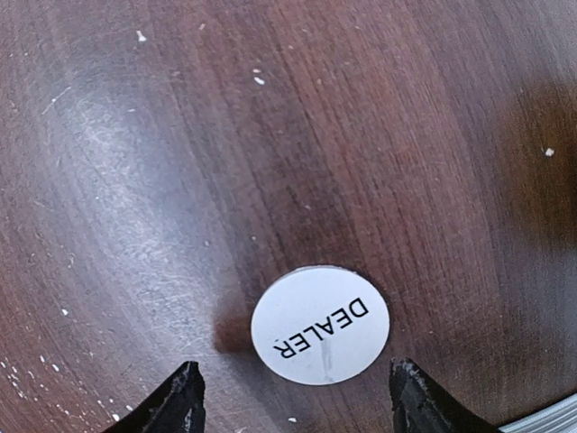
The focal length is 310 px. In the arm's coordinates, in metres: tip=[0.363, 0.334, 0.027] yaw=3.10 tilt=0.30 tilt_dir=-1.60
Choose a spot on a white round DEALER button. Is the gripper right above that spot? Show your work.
White round DEALER button: at (319, 325)
Going straight down, the gripper lands at: (298, 360)
Offset right in the image ≈ 0.007 m
Offset up in the image ≈ 0.015 m
Image right, in the arm's axes = (cos(yaw), sin(yaw)) = (cos(3.10), sin(3.10)) = (-0.999, 0.042)
Image up, in the arm's axes = (-sin(yaw), cos(yaw)) = (-0.042, -0.999)
Move = offset right × image right + offset up × image up = 0.007 × (-0.999, 0.042) + 0.015 × (-0.042, -0.999) = (-0.008, -0.015) m
Target = tip + move = (0.363, 0.334) + (-0.008, -0.015) = (0.355, 0.319) m
Distance to move = √((-0.008)² + (-0.015)²) = 0.017 m
Lined up (within 0.02 m)? 0.017 < 0.02, so yes
